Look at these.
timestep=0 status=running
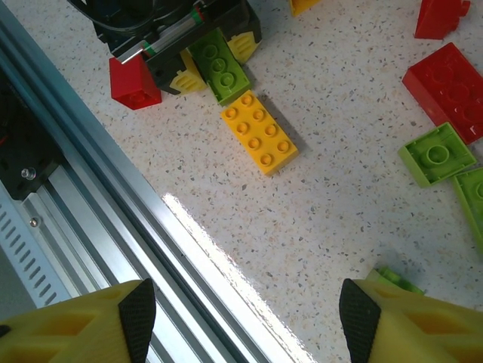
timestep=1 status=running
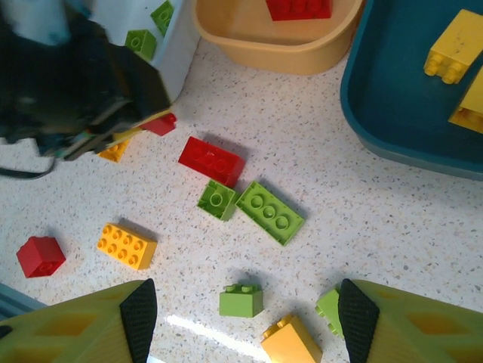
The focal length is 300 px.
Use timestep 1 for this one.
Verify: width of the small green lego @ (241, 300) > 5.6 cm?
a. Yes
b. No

b. No

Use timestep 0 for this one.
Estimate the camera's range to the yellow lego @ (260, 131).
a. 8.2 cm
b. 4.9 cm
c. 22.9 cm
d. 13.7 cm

c. 22.9 cm

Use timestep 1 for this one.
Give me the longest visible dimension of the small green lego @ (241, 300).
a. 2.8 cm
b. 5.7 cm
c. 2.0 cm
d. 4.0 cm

d. 4.0 cm

